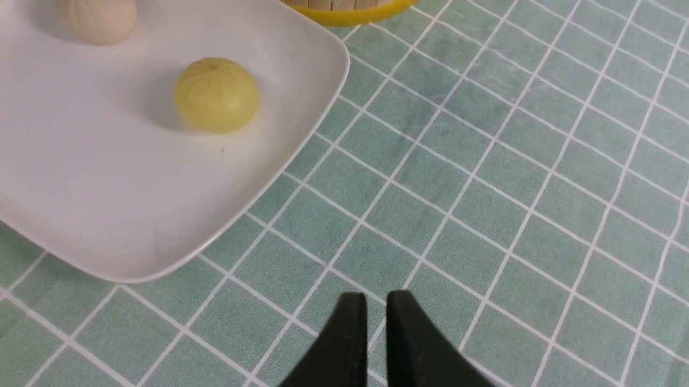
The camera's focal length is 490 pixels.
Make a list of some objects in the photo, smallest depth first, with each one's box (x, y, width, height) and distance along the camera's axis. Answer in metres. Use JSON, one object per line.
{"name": "yellow round vegetable", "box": [174, 58, 85, 74], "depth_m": 0.310}
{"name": "white tray", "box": [0, 0, 349, 283], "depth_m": 0.328}

